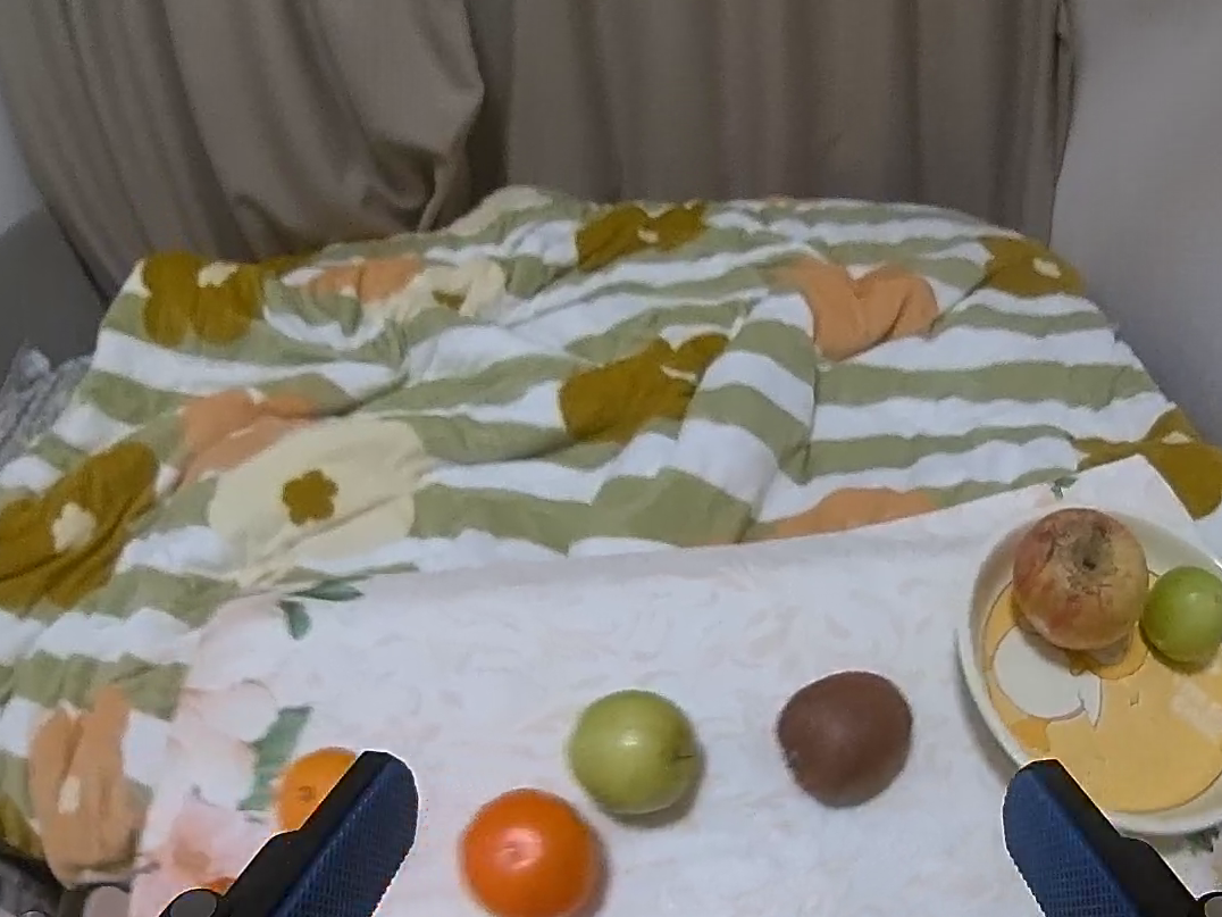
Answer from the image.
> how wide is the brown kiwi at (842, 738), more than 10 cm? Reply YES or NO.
NO.
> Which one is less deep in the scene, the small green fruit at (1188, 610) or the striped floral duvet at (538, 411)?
small green fruit
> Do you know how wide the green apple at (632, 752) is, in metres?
0.054
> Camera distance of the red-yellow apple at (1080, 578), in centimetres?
30.2
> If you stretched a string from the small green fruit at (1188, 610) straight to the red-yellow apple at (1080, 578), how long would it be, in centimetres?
7.5
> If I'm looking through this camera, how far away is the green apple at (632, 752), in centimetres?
27.4
